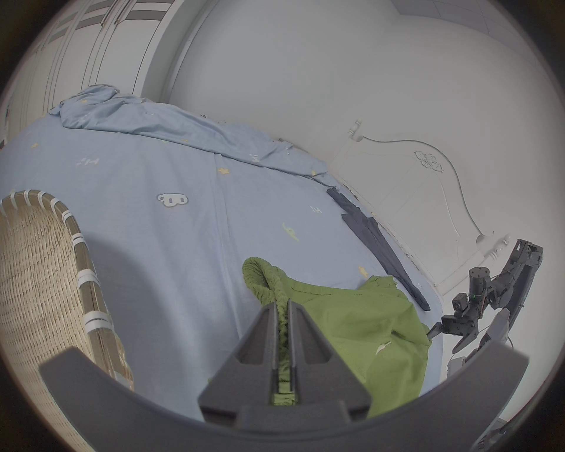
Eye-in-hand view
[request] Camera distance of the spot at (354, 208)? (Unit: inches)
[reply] That's 26.4in.
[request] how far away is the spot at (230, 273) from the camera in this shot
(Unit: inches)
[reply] 7.3in or so.
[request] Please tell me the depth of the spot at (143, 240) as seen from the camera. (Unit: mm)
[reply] It's roughly 146mm from the lens.
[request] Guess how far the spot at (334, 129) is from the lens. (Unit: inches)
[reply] Roughly 52.6in.
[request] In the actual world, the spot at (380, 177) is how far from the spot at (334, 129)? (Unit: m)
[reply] Straight line: 0.739m.
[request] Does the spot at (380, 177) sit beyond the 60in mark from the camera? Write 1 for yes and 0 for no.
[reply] 0
